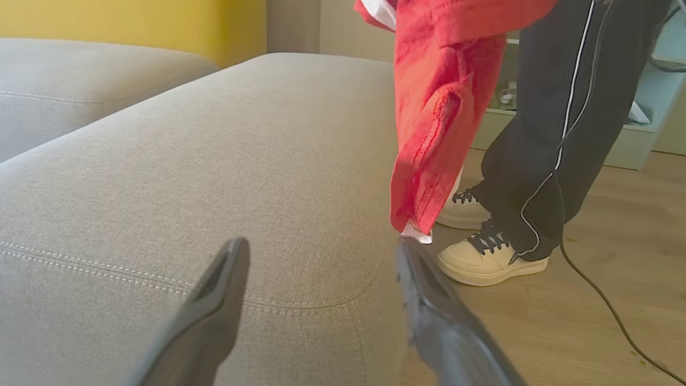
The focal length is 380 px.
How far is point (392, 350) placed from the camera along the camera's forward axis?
0.37 meters

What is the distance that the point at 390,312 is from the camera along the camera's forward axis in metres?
0.37

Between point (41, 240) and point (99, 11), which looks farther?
point (99, 11)

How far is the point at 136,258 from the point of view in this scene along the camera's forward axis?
1.126ft

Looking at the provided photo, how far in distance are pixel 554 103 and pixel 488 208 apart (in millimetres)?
392

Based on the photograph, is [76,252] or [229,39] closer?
[76,252]

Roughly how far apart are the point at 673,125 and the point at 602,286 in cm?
123.9

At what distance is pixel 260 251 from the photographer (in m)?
0.35

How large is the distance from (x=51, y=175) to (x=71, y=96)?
435 mm

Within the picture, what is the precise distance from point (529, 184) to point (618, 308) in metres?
0.38

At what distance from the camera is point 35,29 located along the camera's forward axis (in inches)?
49.59

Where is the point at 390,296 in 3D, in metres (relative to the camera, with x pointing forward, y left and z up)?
(0.372, -0.045, -0.102)

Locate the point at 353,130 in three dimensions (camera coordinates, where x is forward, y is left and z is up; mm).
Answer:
(599, -16, 97)

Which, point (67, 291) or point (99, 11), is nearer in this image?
point (67, 291)

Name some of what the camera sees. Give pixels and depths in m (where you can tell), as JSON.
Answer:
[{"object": "jersey", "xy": [451, 75], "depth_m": 0.205}, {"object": "thin black cable", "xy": [652, 362]}]

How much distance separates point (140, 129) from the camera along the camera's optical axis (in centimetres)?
54.2

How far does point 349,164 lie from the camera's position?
501 mm

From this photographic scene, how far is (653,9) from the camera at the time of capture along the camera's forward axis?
547 mm
